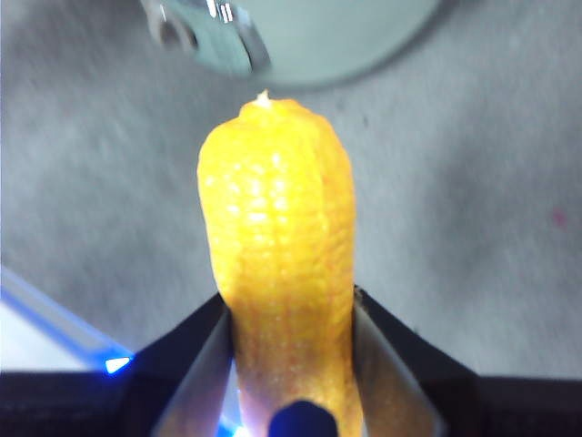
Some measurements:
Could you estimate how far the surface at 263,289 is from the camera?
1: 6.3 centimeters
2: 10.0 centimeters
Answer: 2
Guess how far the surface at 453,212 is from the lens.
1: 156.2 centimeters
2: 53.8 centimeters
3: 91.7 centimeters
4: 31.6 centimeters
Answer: 4
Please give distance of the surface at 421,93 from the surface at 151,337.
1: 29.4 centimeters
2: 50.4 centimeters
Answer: 1
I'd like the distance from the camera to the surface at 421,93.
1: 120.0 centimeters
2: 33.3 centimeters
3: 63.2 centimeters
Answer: 2
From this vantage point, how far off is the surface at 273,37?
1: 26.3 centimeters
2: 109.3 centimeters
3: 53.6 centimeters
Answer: 1
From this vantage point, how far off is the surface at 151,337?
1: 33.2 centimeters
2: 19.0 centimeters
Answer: 1
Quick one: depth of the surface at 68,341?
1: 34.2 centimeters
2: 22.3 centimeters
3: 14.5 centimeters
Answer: 1
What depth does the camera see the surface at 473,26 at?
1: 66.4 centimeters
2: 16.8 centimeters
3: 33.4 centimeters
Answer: 3
